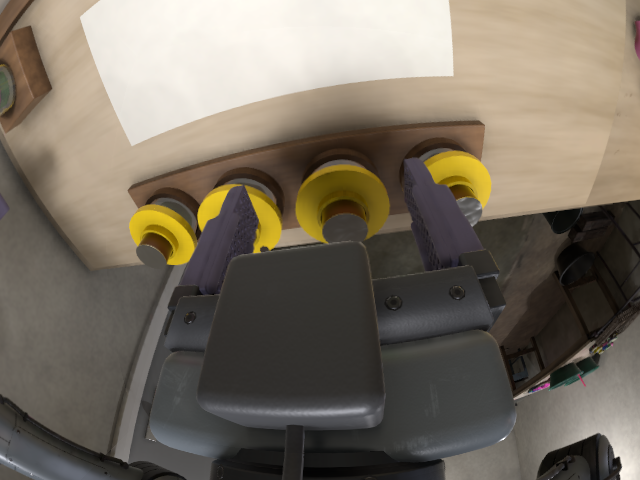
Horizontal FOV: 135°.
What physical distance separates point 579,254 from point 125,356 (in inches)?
98.89

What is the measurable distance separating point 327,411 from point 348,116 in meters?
0.244

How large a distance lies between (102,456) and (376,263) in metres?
1.545

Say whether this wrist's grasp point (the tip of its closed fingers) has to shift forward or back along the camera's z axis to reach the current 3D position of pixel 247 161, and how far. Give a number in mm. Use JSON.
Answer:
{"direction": "forward", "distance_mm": 93}

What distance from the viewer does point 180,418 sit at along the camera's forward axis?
52mm

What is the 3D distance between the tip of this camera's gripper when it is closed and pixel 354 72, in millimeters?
127

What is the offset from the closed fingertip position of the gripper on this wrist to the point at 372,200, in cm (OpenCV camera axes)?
(4.1, -0.5, 6.9)

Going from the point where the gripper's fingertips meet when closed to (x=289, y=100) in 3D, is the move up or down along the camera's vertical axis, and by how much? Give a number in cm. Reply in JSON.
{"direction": "up", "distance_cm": 9.7}

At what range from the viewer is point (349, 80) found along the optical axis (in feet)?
0.682

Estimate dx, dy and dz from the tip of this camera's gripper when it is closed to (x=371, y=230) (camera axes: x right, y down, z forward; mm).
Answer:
(44, 20, 92)

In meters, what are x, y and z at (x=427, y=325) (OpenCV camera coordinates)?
(0.026, 0.021, 0.061)

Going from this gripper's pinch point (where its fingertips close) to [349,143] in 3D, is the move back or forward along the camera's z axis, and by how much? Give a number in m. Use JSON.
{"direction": "forward", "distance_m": 0.080}

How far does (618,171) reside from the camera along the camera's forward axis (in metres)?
0.240

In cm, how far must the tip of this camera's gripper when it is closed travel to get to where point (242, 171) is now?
12.5

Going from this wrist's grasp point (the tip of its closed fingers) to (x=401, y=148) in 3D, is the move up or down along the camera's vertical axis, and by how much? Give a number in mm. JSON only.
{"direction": "up", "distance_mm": 57}

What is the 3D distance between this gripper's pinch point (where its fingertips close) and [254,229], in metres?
0.048

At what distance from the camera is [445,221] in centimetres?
9.8

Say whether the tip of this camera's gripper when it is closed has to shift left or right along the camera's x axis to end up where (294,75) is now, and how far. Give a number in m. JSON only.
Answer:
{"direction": "left", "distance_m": 0.026}

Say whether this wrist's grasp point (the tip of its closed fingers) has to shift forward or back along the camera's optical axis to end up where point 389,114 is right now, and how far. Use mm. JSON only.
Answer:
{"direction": "forward", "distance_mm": 73}

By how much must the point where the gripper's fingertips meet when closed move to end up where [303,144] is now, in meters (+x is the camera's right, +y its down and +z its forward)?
(-0.019, -0.058, 0.081)
